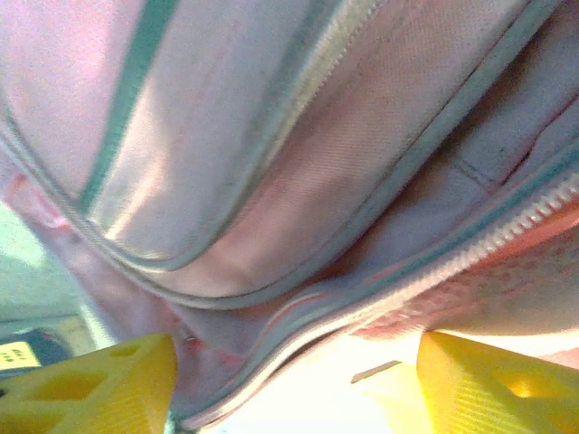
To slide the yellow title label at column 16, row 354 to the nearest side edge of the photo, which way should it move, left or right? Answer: Left
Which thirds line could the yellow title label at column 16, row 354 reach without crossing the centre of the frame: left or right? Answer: Left
